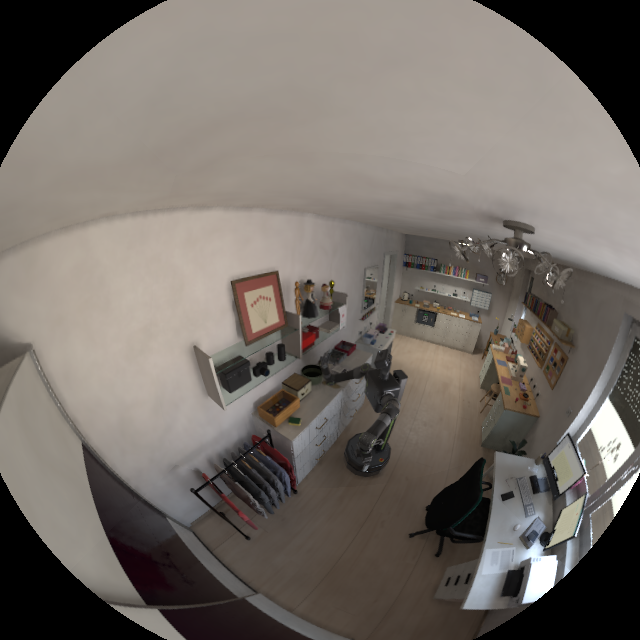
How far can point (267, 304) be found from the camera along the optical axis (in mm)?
1490

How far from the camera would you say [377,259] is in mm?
3360

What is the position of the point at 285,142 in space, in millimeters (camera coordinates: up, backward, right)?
(352, -318, -68)

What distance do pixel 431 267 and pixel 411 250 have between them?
2.376 feet

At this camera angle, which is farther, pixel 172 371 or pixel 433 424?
pixel 433 424

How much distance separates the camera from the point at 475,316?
410.9cm

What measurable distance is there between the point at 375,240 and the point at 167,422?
337.5cm

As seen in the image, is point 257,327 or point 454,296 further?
point 454,296

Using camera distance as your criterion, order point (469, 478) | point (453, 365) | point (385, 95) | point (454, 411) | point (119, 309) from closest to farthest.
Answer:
point (385, 95) < point (119, 309) < point (469, 478) < point (454, 411) < point (453, 365)

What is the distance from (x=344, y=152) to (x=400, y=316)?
5.111m

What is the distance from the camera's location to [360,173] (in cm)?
52.1

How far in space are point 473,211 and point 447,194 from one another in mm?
297

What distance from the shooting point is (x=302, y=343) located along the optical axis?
175.1cm

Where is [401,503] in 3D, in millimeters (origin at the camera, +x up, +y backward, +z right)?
(-1913, -1531, 850)

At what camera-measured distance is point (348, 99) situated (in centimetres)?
17.1

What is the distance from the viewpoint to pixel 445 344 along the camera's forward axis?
459.0cm

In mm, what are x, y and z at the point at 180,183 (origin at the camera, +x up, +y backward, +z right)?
(423, -468, -433)

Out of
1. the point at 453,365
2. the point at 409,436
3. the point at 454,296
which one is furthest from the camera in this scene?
the point at 454,296

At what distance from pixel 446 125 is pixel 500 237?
72.59 inches

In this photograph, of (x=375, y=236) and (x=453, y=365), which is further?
(x=453, y=365)

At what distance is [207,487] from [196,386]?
3.616ft

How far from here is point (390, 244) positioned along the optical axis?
12.562 feet

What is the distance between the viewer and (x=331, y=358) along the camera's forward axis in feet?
7.967
